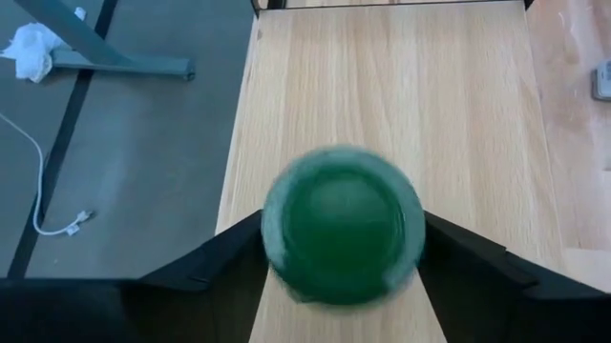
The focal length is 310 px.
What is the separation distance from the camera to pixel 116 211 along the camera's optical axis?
45.90 inches

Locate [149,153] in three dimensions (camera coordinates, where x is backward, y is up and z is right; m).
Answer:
(-1.220, 0.082, -0.631)

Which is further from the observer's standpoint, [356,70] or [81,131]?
[81,131]

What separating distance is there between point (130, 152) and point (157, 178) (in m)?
0.17

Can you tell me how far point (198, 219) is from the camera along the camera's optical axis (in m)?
1.12

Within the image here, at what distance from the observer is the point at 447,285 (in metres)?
0.08

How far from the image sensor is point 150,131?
1.25 meters

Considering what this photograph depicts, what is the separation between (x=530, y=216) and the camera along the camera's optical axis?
17.3cm

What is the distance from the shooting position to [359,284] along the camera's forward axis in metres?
0.08

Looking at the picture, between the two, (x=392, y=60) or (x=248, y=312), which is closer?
(x=248, y=312)

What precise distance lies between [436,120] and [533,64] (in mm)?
75

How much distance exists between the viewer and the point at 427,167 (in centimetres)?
18.7

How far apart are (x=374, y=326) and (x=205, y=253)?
0.426 ft

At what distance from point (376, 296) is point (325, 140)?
13.6cm

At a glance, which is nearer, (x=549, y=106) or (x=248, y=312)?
(x=248, y=312)

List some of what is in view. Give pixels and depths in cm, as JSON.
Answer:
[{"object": "green jar", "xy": [345, 224], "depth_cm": 8.1}, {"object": "lid", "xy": [285, 237], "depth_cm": 8.1}]

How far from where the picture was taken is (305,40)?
0.735 ft

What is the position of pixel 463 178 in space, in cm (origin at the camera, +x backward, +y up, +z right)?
(-18.3, -0.3, 9.3)
